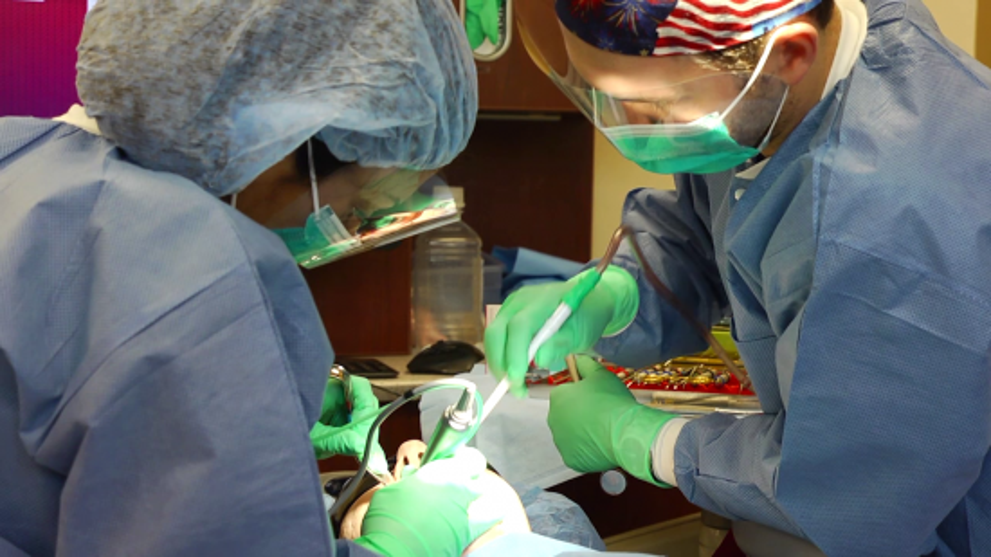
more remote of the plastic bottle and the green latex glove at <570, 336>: The plastic bottle.
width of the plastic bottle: 10cm.
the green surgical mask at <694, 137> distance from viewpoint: 129cm.
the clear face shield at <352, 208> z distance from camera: 117cm.
